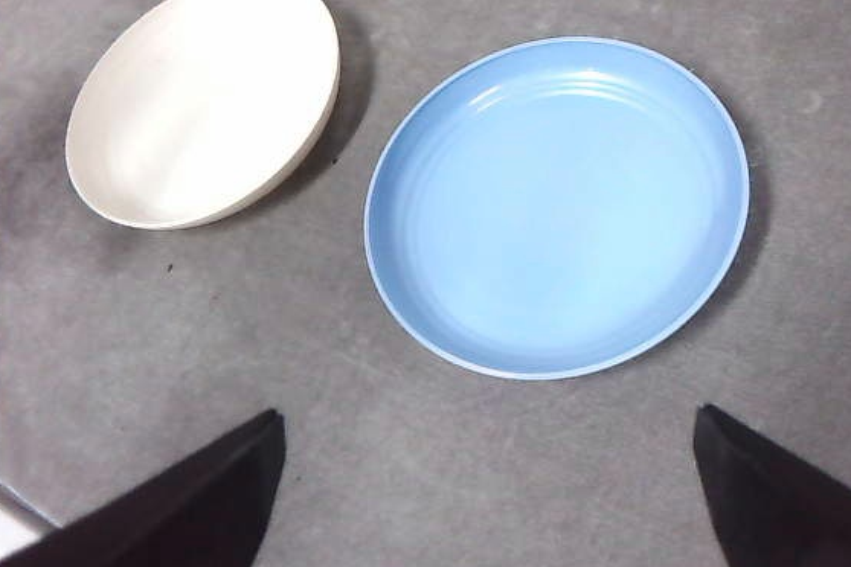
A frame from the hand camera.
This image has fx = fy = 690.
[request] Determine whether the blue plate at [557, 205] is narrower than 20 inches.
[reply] Yes
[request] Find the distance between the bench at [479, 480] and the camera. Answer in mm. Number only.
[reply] 330
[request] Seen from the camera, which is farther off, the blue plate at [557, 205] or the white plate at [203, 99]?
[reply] white plate
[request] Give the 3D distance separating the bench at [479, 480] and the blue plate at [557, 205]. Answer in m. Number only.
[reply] 0.149
